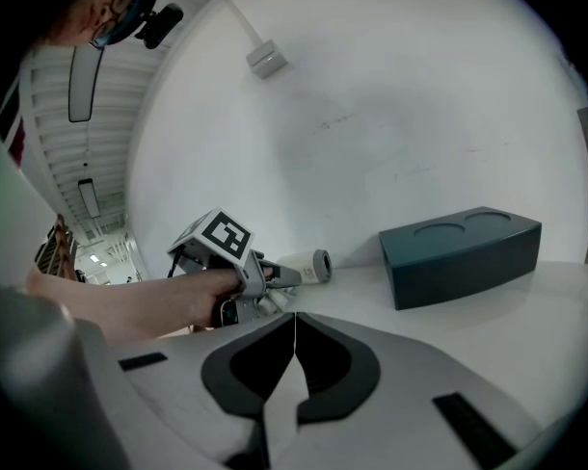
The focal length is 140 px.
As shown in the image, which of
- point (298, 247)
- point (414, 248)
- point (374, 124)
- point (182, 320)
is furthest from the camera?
point (298, 247)

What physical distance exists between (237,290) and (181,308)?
0.213 feet

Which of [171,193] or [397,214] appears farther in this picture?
[171,193]

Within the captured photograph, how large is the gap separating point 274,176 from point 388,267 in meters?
0.313

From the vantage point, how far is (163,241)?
87.7cm

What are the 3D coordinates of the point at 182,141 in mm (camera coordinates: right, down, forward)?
(-480, -409, 476)

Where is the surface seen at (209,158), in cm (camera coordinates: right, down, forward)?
(-29.0, -26.5, 42.9)

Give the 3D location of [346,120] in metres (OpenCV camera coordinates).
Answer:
(0.106, -0.232, 0.242)

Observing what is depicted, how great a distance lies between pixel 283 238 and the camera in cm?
39.0

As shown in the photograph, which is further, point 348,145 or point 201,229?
point 348,145

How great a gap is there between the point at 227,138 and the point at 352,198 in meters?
0.403

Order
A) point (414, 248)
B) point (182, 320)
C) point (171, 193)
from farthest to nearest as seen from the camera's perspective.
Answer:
point (171, 193) > point (414, 248) > point (182, 320)

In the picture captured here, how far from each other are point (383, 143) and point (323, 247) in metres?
0.259

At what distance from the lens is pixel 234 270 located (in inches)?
6.32

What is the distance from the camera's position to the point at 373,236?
0.946ft

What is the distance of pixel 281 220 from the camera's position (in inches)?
14.77

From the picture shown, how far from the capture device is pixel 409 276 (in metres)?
0.142

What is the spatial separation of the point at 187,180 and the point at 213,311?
2.015 feet

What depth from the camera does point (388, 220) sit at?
0.265 metres

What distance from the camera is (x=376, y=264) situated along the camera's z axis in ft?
0.976

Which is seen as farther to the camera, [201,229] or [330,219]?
[330,219]

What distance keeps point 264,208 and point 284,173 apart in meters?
0.109

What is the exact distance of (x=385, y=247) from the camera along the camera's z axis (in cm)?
20.5
